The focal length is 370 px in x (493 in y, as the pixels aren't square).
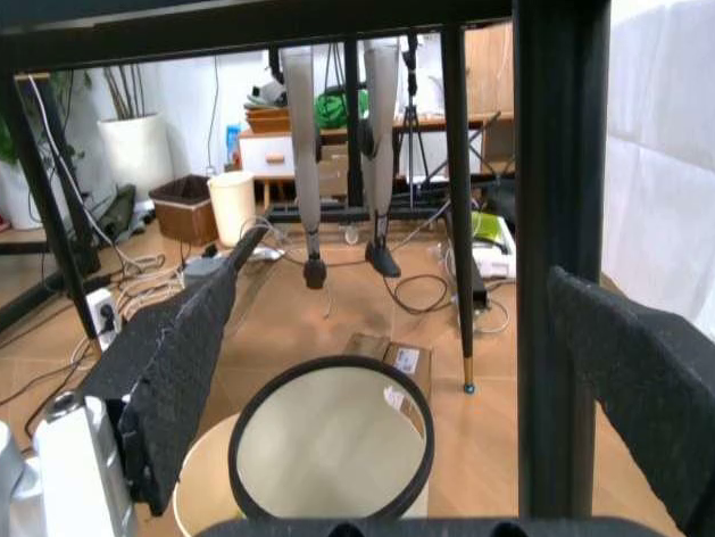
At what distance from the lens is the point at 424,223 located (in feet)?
6.602

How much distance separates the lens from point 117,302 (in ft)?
5.228

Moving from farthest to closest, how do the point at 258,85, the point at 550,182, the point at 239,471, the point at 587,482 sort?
the point at 258,85 > the point at 239,471 > the point at 587,482 > the point at 550,182

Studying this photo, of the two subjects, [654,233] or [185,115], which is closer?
[654,233]

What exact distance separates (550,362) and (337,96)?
6.830 feet

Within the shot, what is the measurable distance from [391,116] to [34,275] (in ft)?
6.558

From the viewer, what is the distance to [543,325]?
23.9 centimetres

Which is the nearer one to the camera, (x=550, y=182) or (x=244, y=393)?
(x=550, y=182)

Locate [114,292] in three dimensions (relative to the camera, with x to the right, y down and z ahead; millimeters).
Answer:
(-1127, 85, 1672)

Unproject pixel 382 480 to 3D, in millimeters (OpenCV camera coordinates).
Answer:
(35, 226, 523)

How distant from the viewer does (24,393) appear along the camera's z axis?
1.186 m

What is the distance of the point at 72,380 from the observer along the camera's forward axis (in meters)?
1.211

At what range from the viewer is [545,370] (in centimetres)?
24.3

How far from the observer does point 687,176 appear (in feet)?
3.247

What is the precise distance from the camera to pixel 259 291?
5.273 feet

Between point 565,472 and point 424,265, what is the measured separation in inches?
57.29

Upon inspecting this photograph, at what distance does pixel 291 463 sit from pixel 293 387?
8.1cm

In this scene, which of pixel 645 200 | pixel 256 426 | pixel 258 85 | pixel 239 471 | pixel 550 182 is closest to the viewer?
pixel 550 182

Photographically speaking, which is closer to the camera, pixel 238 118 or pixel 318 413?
pixel 318 413

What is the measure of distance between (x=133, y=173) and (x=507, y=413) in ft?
7.715

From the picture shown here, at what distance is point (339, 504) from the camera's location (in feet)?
1.795

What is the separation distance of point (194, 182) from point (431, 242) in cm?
149.9

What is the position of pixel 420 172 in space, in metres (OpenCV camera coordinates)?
(0.373, -0.434, 2.227)
